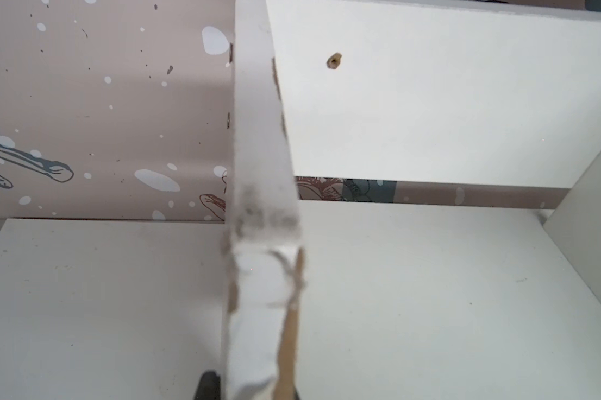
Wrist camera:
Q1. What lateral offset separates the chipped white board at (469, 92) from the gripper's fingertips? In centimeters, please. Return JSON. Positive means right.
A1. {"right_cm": 9.3}

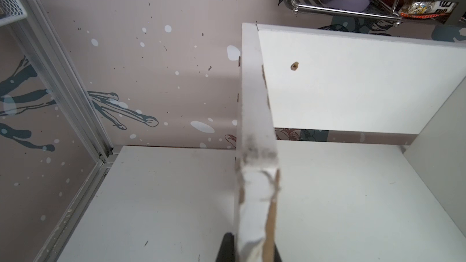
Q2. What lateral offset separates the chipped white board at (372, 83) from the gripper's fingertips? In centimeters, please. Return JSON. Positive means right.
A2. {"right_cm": 9.9}

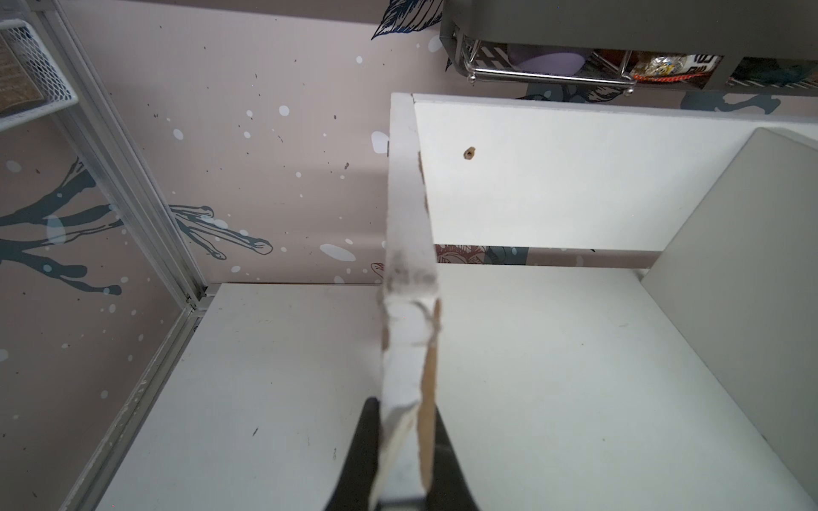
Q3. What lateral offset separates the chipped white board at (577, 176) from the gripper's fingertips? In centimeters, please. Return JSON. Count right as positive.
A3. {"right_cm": 9.3}

